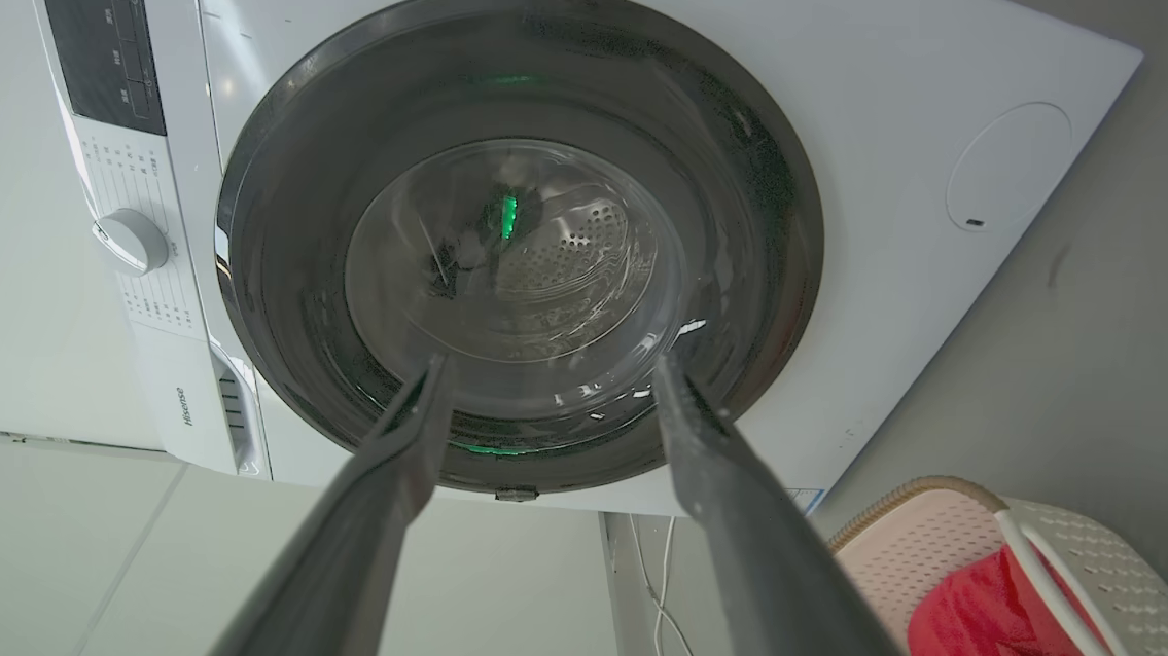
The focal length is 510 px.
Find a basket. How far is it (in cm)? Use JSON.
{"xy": [940, 524], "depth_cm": 42.7}
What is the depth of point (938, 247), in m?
0.470
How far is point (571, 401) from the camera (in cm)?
55.9
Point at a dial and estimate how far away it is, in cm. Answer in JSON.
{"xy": [134, 247], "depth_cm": 42.5}
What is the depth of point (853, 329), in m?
0.519
